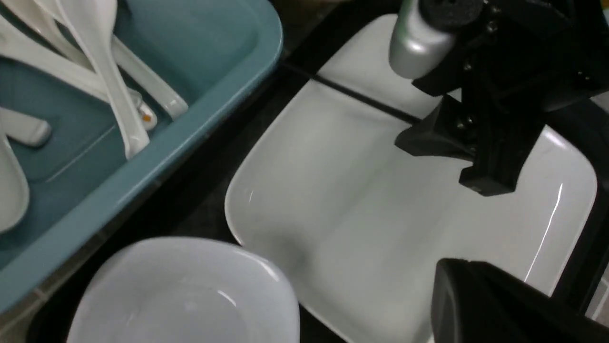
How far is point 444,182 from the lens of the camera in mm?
332

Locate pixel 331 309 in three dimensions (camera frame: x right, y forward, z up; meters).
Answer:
(0.017, 0.286, -0.088)

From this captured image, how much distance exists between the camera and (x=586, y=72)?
0.19 meters

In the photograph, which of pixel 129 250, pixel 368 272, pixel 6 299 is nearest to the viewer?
pixel 6 299

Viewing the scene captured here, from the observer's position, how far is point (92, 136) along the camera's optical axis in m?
0.28

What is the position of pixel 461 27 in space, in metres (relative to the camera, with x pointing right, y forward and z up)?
(0.074, 0.206, 0.071)

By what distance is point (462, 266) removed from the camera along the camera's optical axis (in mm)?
110

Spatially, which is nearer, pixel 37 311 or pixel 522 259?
pixel 37 311

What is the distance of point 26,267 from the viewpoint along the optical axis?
0.594 ft

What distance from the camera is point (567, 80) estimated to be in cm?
19.5

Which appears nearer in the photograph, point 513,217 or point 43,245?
point 43,245

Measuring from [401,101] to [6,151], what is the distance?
0.27 metres

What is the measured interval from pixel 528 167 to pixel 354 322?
0.19 meters

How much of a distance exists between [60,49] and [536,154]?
0.37 m

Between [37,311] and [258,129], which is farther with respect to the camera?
[258,129]

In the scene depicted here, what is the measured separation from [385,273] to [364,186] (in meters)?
0.06

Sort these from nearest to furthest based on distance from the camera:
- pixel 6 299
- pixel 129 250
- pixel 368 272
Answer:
1. pixel 6 299
2. pixel 129 250
3. pixel 368 272

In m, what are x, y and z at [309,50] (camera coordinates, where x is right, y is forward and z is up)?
(0.002, 0.335, 0.098)

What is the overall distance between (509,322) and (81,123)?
0.28m

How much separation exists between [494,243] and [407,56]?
0.581ft

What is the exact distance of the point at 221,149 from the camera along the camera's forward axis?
29.9 cm

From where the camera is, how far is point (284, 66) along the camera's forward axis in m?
0.32

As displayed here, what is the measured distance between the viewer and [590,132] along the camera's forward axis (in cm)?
37.3
